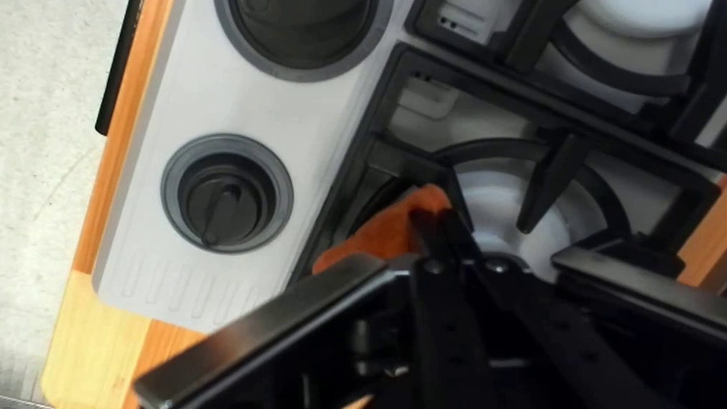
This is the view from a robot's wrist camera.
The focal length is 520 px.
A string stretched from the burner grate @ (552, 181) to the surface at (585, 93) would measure 3.2 cm.
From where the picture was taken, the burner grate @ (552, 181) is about 18.0 cm away.
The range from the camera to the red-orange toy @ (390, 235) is 16.5 cm.
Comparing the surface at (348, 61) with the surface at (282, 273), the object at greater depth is the surface at (282, 273).
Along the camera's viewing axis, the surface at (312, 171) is 18.9 cm out.
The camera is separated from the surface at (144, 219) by 19.4 cm.
